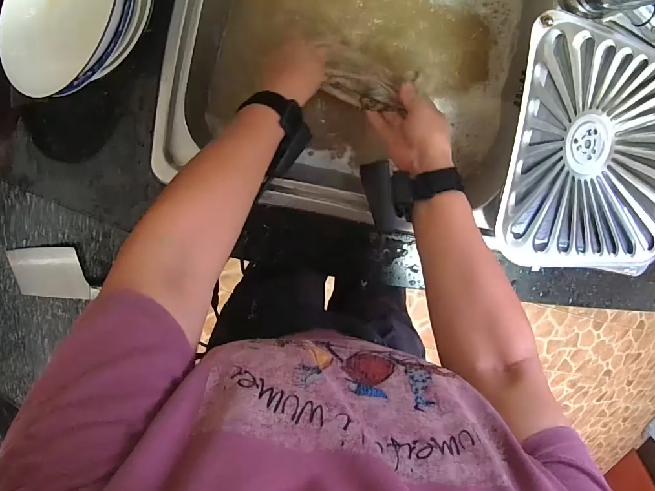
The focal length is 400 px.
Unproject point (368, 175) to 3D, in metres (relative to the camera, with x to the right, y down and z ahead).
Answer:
(0.039, -0.066, 0.372)

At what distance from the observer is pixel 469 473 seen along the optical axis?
0.616ft

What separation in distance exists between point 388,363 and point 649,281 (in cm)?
55.0

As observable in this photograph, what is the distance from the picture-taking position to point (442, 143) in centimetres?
38.7

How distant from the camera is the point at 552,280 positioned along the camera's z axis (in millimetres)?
511

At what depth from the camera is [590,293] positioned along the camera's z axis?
0.521 metres

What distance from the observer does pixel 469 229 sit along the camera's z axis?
1.171 feet

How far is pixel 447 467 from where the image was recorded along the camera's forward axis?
0.193 metres

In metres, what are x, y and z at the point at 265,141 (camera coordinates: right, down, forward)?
(-0.059, -0.099, 0.368)

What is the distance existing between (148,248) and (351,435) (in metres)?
0.182

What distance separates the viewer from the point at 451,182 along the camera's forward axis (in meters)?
0.373

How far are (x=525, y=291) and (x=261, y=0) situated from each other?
545 millimetres

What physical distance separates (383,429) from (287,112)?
0.301 metres

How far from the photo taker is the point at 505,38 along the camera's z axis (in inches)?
18.07

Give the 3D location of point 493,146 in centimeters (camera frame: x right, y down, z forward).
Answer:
(23.2, -13.5, 51.1)

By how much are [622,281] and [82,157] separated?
0.823 meters

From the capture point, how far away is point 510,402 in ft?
0.877
